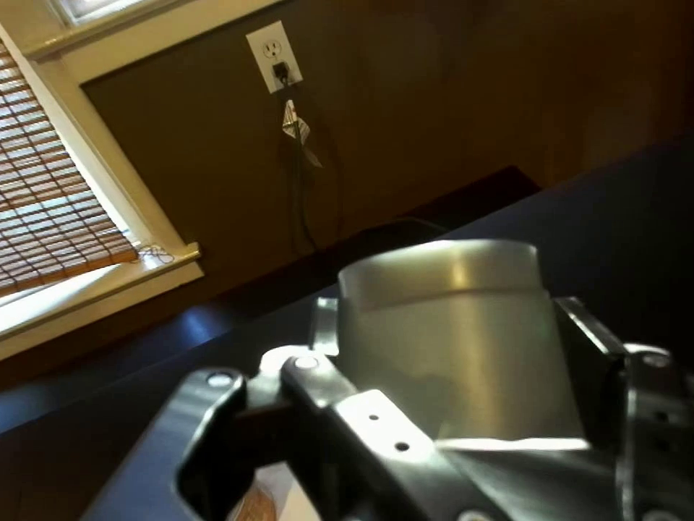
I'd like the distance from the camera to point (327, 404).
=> It's about 4.0 in away.
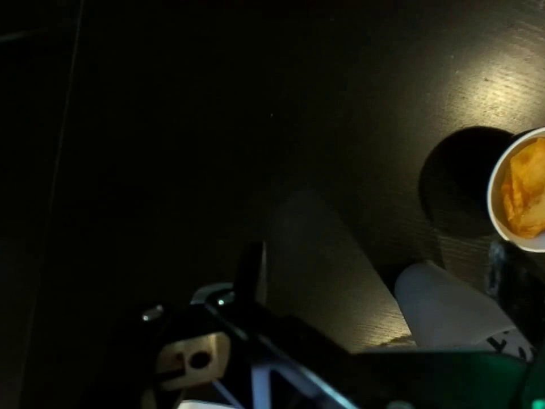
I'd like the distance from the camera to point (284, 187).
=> It's about 16.6 in away.
